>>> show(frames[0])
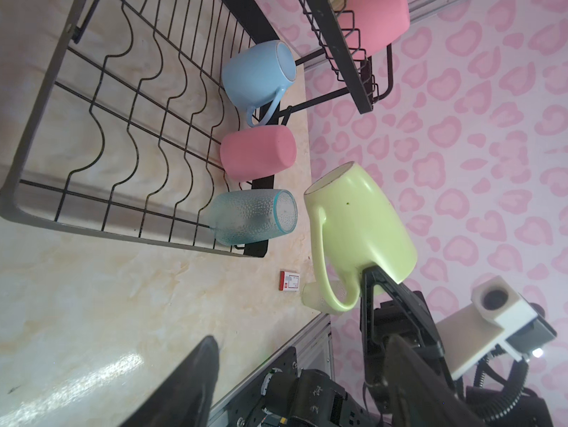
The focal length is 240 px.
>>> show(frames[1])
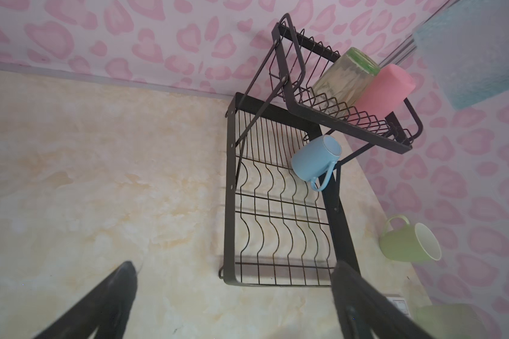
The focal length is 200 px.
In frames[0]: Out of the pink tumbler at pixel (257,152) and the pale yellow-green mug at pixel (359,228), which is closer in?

In the comparison between the pink tumbler at pixel (257,152) and the pale yellow-green mug at pixel (359,228), the closer to the camera is the pale yellow-green mug.

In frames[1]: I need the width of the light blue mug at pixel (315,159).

The true width of the light blue mug at pixel (315,159) is 0.119 metres.

